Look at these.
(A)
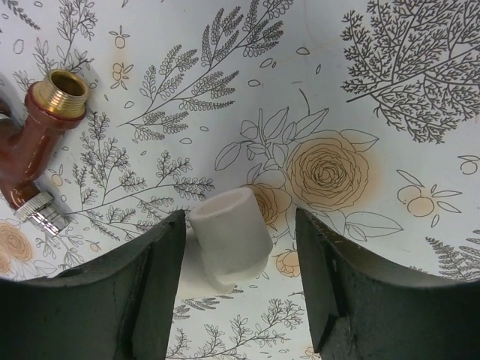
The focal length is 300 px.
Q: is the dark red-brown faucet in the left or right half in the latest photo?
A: left
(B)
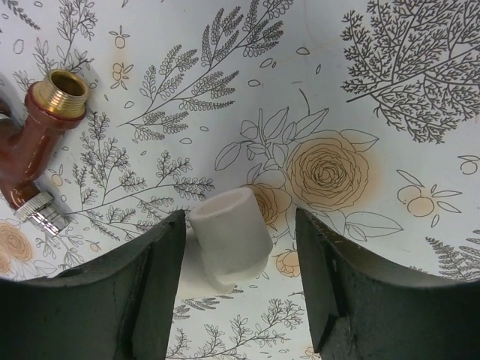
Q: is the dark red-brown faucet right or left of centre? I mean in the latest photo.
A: left
